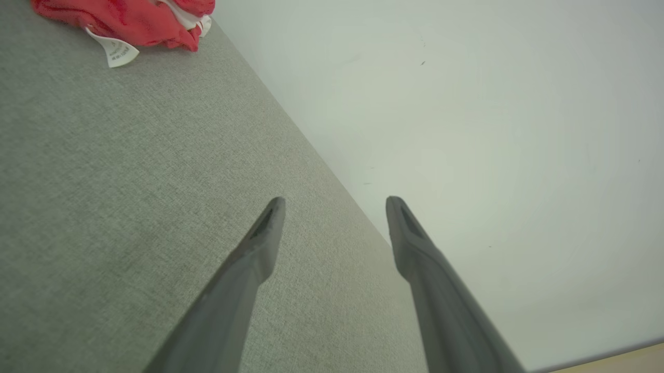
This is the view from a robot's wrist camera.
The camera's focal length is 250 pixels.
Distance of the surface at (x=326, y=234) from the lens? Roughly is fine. approx. 0.33 m
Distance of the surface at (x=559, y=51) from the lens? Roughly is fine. approx. 0.49 m
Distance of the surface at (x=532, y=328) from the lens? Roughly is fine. approx. 0.94 m
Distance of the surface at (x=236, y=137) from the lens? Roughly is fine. approx. 0.26 m
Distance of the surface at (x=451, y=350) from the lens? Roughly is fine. approx. 0.06 m
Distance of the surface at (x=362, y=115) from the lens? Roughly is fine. approx. 0.58 m
